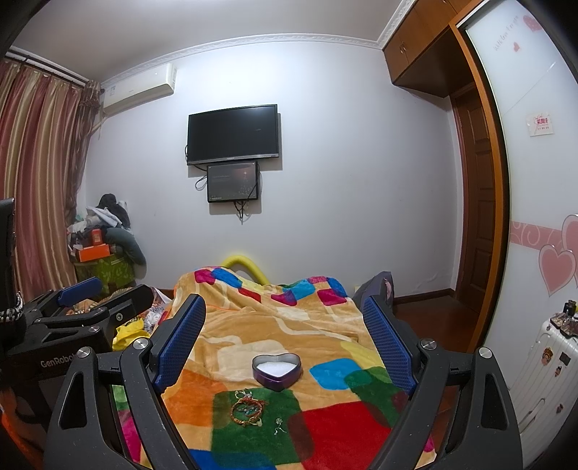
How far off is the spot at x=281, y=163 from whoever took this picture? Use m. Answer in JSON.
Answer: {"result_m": 1.65}
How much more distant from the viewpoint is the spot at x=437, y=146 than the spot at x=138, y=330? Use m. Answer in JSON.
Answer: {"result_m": 0.97}
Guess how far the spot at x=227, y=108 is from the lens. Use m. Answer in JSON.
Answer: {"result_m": 1.51}
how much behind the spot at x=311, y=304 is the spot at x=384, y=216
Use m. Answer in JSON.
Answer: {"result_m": 0.78}
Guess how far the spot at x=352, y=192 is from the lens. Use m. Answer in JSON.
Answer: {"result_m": 1.67}
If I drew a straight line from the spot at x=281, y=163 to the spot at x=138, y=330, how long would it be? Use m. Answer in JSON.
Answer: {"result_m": 1.46}
